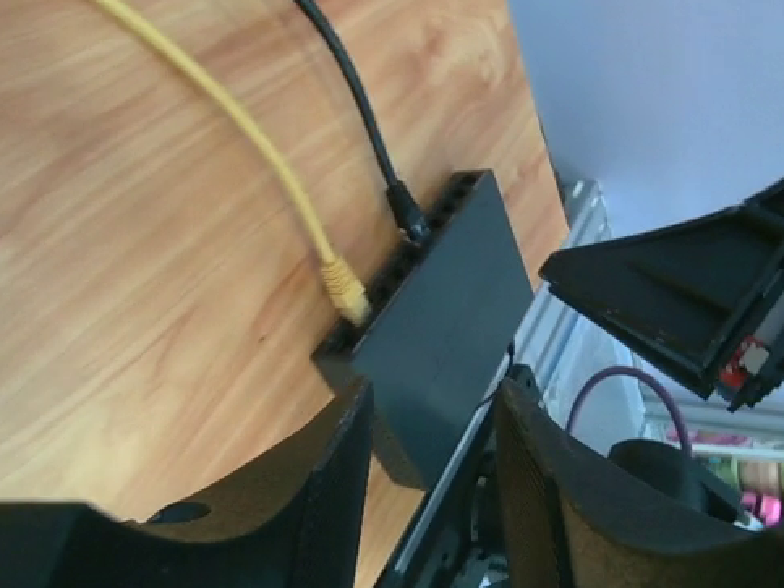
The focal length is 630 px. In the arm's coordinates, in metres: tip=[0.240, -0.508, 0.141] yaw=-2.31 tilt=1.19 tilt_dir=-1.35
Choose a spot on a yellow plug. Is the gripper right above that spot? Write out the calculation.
Yellow plug: at (345, 287)
Where the gripper would land: (139, 370)
Error right in the image ≈ 0.086 m
Error up in the image ≈ 0.032 m
Image right, in the arm's axes = (cos(yaw), sin(yaw)) = (cos(-2.31), sin(-2.31)) = (-0.674, -0.739)
Image up, in the arm's axes = (-sin(yaw), cos(yaw)) = (0.739, -0.674)
Move = error right × image right + error up × image up = 0.086 × (-0.674, -0.739) + 0.032 × (0.739, -0.674) = (-0.034, -0.085) m
Target = tip + move = (0.240, -0.508) + (-0.034, -0.085) = (0.206, -0.593) m
Length of the move = √((-0.034)² + (-0.085)²) = 0.092 m
Lined up (within 0.02 m)? 0.092 ≥ 0.02, so no
